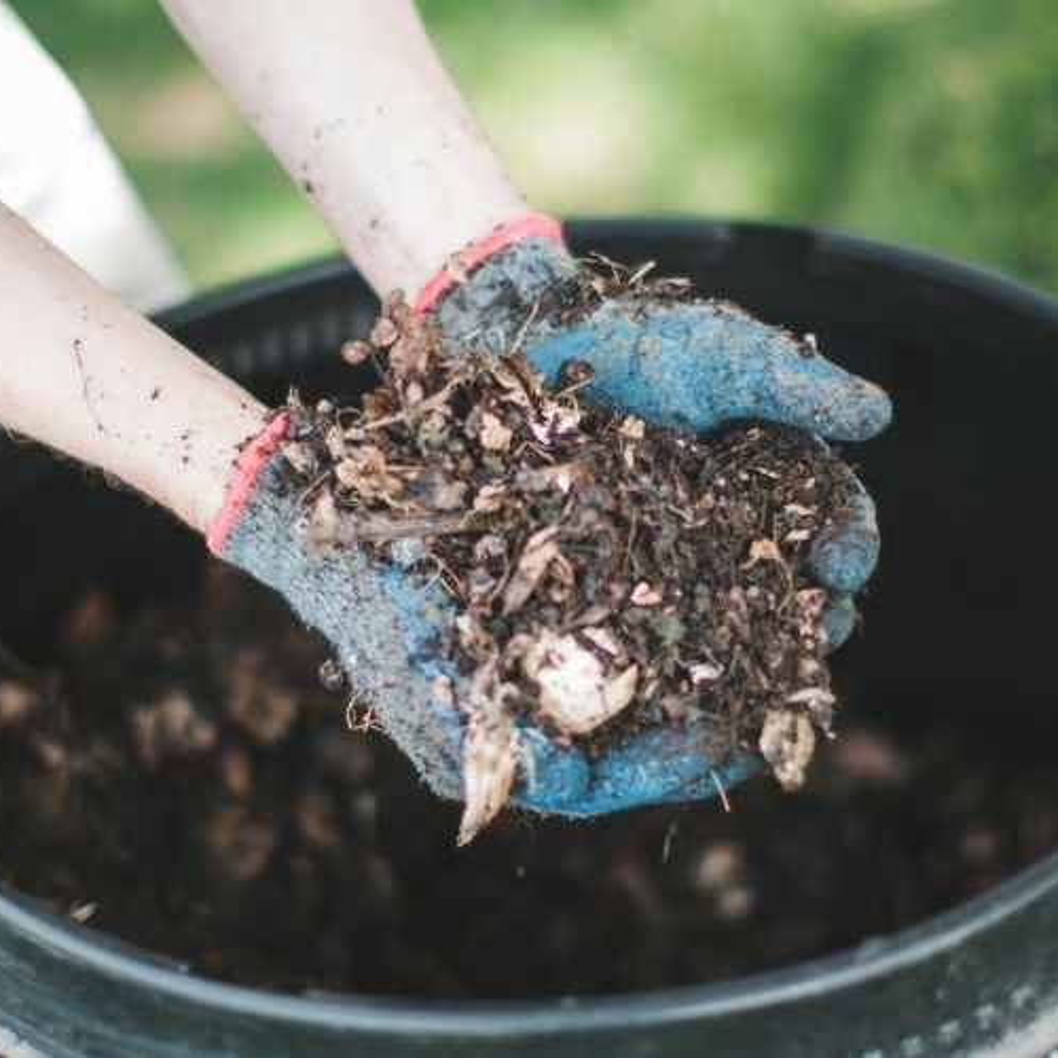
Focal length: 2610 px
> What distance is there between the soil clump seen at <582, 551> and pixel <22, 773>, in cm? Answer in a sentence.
distance from the soil clump seen at <582, 551> to pixel <22, 773> is roughly 40.6 centimetres
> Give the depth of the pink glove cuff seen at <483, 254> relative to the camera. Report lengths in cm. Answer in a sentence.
Measured from the camera, the pink glove cuff seen at <483, 254> is 117.5 centimetres away.
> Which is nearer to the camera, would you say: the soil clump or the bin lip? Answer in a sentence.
Checking the soil clump against the bin lip, the one with less depth is the bin lip.
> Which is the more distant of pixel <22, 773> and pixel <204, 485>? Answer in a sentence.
In terms of distance to the camera, between pixel <22, 773> and pixel <204, 485> the larger belongs to pixel <22, 773>.
